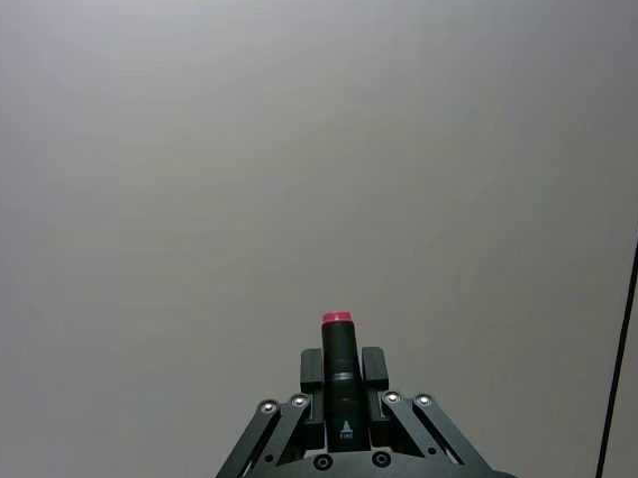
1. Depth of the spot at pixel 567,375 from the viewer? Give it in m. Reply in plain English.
From the viewpoint of this photo, the spot at pixel 567,375 is 0.331 m away.
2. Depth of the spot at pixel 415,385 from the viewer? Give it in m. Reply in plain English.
From the viewpoint of this photo, the spot at pixel 415,385 is 0.374 m away.
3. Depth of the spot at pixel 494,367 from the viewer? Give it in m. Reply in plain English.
From the viewpoint of this photo, the spot at pixel 494,367 is 0.350 m away.
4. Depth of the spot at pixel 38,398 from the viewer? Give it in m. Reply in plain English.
From the viewpoint of this photo, the spot at pixel 38,398 is 0.493 m away.
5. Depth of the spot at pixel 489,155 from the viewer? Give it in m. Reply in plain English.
From the viewpoint of this photo, the spot at pixel 489,155 is 0.341 m away.
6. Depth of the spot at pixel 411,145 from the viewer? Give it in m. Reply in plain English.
From the viewpoint of this photo, the spot at pixel 411,145 is 0.362 m away.
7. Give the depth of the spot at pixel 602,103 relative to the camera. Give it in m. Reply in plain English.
The spot at pixel 602,103 lies at roughly 0.311 m from the camera.
